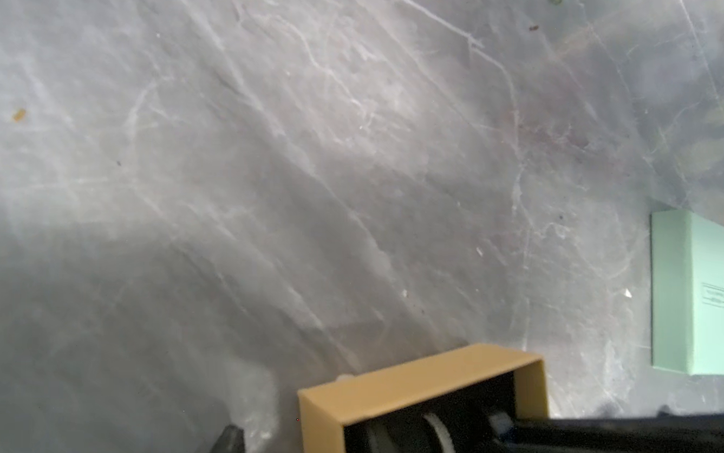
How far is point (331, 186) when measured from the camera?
115 millimetres

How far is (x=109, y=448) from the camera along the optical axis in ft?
0.25

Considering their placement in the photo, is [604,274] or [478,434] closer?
[478,434]

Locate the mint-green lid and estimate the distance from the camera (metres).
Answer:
(692,298), 0.212 metres

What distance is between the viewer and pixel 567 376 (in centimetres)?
17.4

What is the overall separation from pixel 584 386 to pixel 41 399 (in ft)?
0.67

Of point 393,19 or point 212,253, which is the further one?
point 393,19

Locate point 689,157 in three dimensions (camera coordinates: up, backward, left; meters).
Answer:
(0.039, -0.263, -0.200)

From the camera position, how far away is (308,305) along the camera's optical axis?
0.11 metres

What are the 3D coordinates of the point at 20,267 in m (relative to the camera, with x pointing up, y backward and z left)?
(-0.008, -0.069, 0.074)

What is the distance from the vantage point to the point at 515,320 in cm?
15.8

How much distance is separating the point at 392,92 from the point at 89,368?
4.65 inches

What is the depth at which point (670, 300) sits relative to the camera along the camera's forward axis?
216mm

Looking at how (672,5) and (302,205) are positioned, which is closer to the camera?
(302,205)

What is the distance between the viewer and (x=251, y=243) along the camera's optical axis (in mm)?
99

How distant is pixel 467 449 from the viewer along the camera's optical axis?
4.55 inches

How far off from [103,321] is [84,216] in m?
0.02

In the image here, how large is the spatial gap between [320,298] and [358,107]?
0.06 meters
